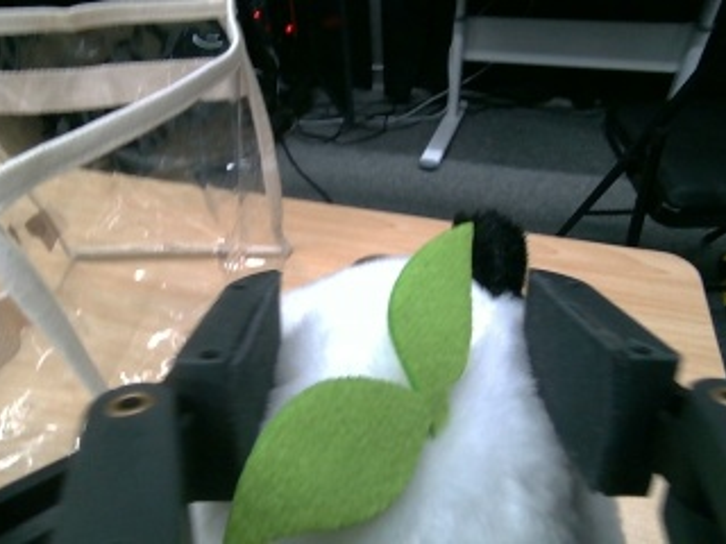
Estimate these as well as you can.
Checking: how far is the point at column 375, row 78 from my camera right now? Roughly 2.131 meters.
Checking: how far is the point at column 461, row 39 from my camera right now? Roughly 1.699 meters.
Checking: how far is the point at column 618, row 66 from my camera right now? Roughly 1.638 meters.
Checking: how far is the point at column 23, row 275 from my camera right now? Roughly 0.148 meters.
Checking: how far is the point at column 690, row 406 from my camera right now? Roughly 0.064 meters.
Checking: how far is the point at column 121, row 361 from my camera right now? Roughly 0.358 meters.
